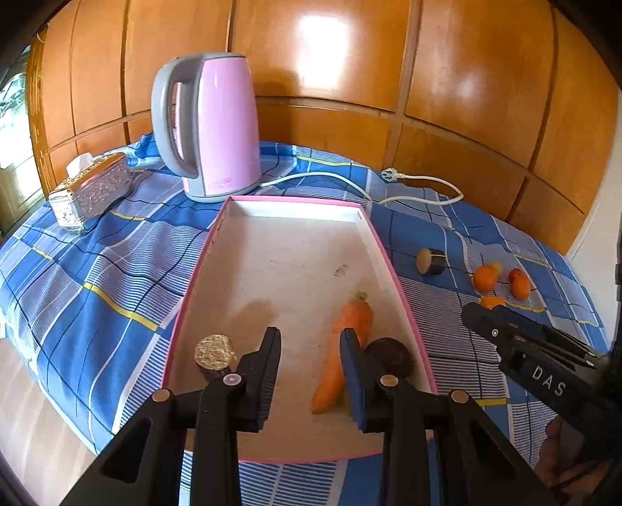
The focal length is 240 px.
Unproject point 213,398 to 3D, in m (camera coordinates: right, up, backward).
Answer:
(-0.031, -0.041, -0.065)

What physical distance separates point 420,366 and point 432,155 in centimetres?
47.5

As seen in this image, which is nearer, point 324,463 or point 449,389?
point 324,463

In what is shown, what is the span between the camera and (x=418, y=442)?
0.047 meters

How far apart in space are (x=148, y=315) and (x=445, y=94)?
2.043 ft

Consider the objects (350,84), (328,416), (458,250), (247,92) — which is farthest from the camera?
(350,84)

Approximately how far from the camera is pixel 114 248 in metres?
0.253

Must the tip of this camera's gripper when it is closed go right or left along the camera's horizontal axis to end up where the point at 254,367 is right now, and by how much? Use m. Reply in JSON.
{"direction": "left", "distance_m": 0.021}

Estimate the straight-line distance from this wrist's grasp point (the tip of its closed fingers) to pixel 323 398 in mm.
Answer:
53

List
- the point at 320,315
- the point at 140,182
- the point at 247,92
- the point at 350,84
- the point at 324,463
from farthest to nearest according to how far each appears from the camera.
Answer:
the point at 140,182
the point at 350,84
the point at 247,92
the point at 320,315
the point at 324,463

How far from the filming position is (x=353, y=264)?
0.271 meters

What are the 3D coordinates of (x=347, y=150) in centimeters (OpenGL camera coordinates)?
(8.7, 26.8, -47.8)

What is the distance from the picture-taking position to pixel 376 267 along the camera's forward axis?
0.857 ft

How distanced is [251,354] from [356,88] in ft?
1.692

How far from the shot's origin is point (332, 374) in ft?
0.498

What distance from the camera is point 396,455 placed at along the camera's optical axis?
0.146 ft

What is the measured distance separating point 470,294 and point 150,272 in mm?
398

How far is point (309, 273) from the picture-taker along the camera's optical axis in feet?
0.828

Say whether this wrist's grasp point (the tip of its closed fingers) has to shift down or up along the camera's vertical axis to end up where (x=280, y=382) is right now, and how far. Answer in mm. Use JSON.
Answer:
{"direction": "down", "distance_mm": 48}

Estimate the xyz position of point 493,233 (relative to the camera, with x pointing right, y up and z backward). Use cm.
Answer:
(39.7, 8.1, -39.6)

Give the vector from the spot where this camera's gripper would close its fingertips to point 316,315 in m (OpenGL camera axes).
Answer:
(0.007, -0.005, -0.084)

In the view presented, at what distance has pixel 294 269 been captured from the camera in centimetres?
25.6

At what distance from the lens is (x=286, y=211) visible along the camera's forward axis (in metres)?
0.321

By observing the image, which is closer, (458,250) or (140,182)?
(458,250)

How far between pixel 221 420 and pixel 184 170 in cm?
33.1

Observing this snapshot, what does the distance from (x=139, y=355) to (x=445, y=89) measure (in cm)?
64.9
